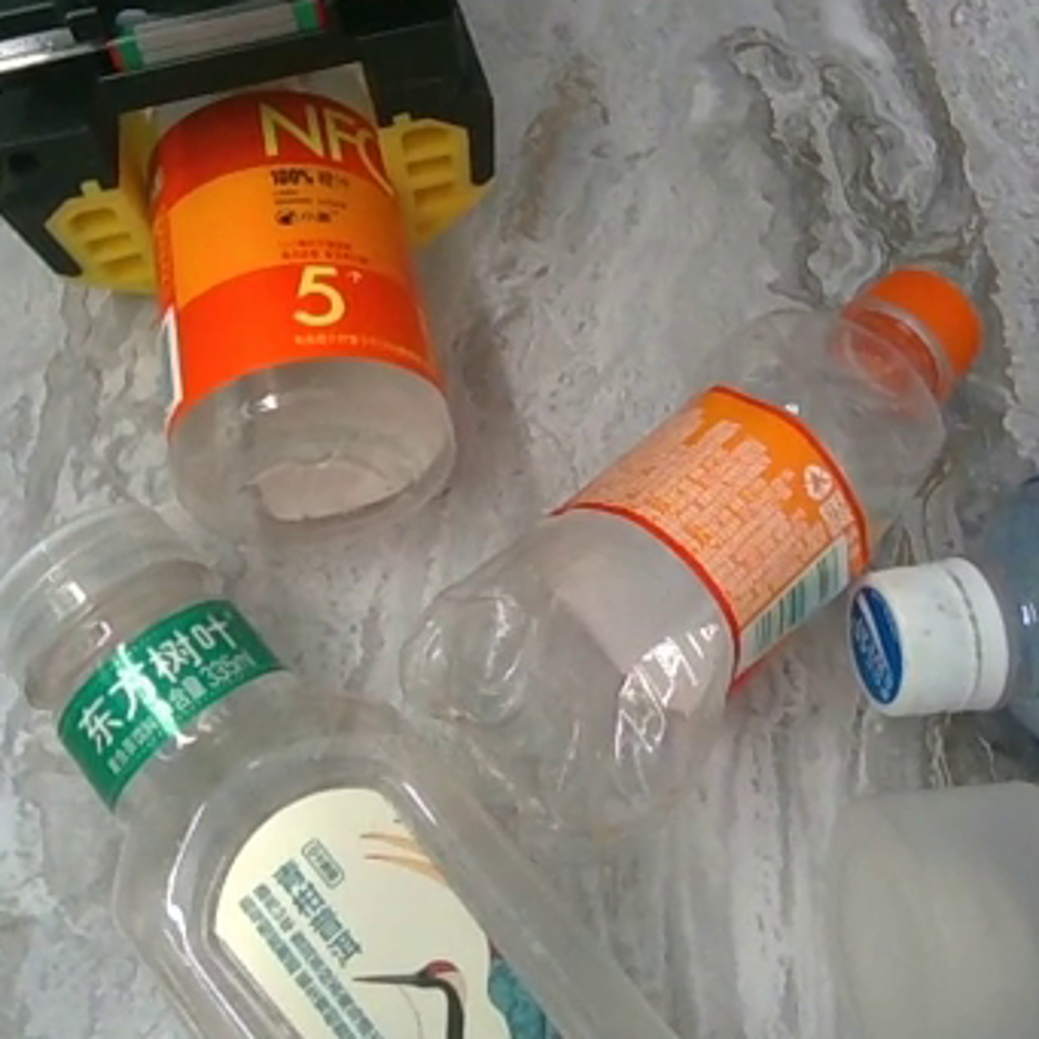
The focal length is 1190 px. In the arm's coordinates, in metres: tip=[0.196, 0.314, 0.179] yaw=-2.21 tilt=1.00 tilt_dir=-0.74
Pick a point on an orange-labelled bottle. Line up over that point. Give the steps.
Orange-labelled bottle: pixel (300, 348)
Going straight down, the gripper lands at: (452, 978)
Gap right in the picture ~ -0.031 m
Gap up in the picture ~ 0.109 m
Picture right, in the arm's axes = (cos(yaw), sin(yaw)) = (cos(-2.21), sin(-2.21)) = (-0.597, -0.803)
Picture up, in the arm's axes = (-sin(yaw), cos(yaw)) = (0.803, -0.597)
Move = gap right * picture right + gap up * picture up = -0.031 * (-0.597, -0.803) + 0.109 * (0.803, -0.597) = (0.106, -0.040) m
Goal = tip + move = (0.196, 0.314) + (0.106, -0.040) = (0.302, 0.274) m
Length of the move = sqrt(0.106**2 + (-0.040)**2) = 0.113 m
Lined up before moving (within 0.02 m)? 0.113 >= 0.02, so no
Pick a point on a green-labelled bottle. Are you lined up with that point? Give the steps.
Green-labelled bottle: pixel (144, 684)
Going straight down, the gripper lands at: (452, 978)
Gap right in the picture ~ -0.055 m
Gap up in the picture ~ 0.049 m
Picture right, in the arm's axes = (cos(yaw), sin(yaw)) = (cos(-2.21), sin(-2.21)) = (-0.597, -0.803)
Picture up, in the arm's axes = (-sin(yaw), cos(yaw)) = (0.803, -0.597)
Move = gap right * picture right + gap up * picture up = -0.055 * (-0.597, -0.803) + 0.049 * (0.803, -0.597) = (0.072, 0.015) m
Goal = tip + move = (0.196, 0.314) + (0.072, 0.015) = (0.268, 0.329) m
Length of the move = sqrt(0.072**2 + 0.015**2) = 0.074 m
Lined up (within 0.02 m)? 0.074 >= 0.02, so no
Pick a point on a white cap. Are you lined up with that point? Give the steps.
White cap: pixel (943, 638)
Going straight down, the gripper lands at: (452, 978)
Gap right in the picture ~ 0.096 m
Gap up in the picture ~ 0.062 m
Picture right, in the arm's axes = (cos(yaw), sin(yaw)) = (cos(-2.21), sin(-2.21)) = (-0.597, -0.803)
Picture up, in the arm's axes = (-sin(yaw), cos(yaw)) = (0.803, -0.597)
Move = gap right * picture right + gap up * picture up = 0.096 * (-0.597, -0.803) + 0.062 * (0.803, -0.597) = (-0.008, -0.114) m
Goal = tip + move = (0.196, 0.314) + (-0.008, -0.114) = (0.188, 0.200) m
Length of the move = sqrt((-0.008)**2 + (-0.114)**2) = 0.114 m
Lined up (within 0.02 m)? 0.114 >= 0.02, so no
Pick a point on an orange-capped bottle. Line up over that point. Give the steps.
Orange-capped bottle: pixel (693, 562)
Going straight down, the gripper lands at: (452, 978)
Gap right in the picture ~ 0.042 m
Gap up in the picture ~ 0.069 m
Picture right, in the arm's axes = (cos(yaw), sin(yaw)) = (cos(-2.21), sin(-2.21)) = (-0.597, -0.803)
Picture up, in the arm's axes = (-sin(yaw), cos(yaw)) = (0.803, -0.597)
Move = gap right * picture right + gap up * picture up = 0.042 * (-0.597, -0.803) + 0.069 * (0.803, -0.597) = (0.030, -0.075) m
Goal = tip + move = (0.196, 0.314) + (0.030, -0.075) = (0.226, 0.239) m
Length of the move = sqrt(0.030**2 + (-0.075)**2) = 0.081 m
Lined up before moving (within 0.02 m)? 0.081 >= 0.02, so no
